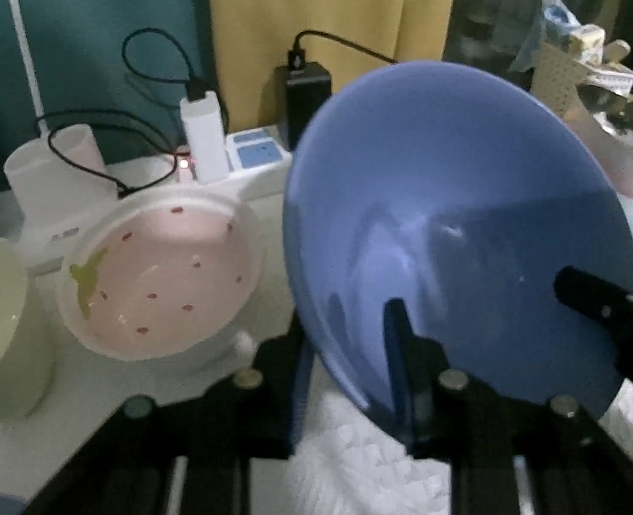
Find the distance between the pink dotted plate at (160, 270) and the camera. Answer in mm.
Around 234 mm.
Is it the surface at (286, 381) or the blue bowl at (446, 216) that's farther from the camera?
The blue bowl at (446, 216).
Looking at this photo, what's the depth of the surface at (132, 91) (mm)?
Around 279 mm.
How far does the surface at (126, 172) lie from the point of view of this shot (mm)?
Around 314 mm.
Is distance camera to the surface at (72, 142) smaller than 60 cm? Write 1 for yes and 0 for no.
1
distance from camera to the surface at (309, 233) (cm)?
Around 11.8 cm.
